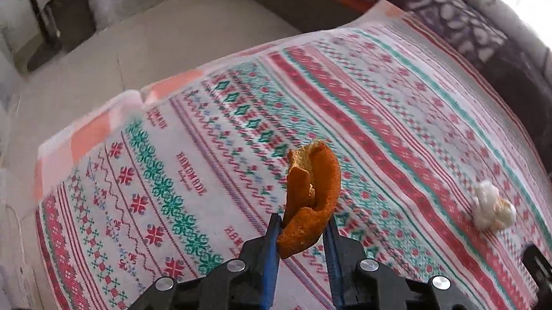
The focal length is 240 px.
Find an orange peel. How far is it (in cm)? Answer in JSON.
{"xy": [314, 173], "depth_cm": 11.3}
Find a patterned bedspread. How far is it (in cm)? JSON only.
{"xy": [188, 181], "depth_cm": 16.1}
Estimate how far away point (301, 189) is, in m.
0.103
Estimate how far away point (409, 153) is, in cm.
21.1
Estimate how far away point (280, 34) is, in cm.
71.9
